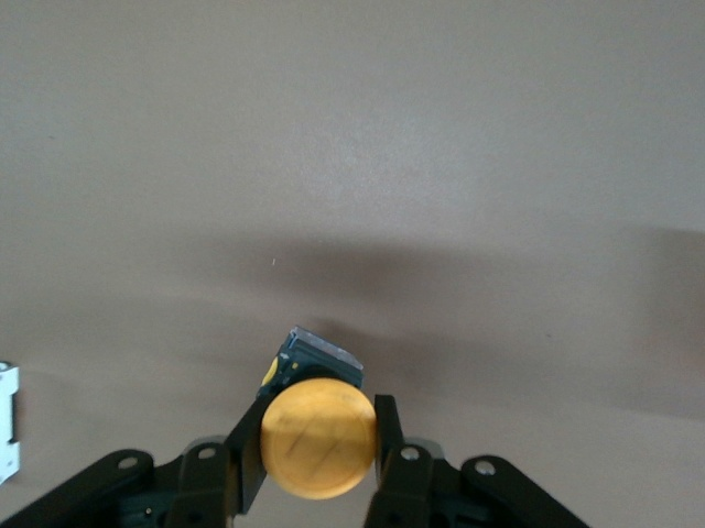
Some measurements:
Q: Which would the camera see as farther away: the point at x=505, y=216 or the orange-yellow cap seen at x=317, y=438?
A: the point at x=505, y=216
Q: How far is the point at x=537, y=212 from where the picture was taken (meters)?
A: 0.247 meters
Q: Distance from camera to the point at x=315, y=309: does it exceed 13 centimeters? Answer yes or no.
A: yes
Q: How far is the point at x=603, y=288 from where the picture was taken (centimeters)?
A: 25.0 centimeters
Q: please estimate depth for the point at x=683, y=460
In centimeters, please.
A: 26.1 centimeters
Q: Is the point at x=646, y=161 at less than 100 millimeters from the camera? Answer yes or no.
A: no
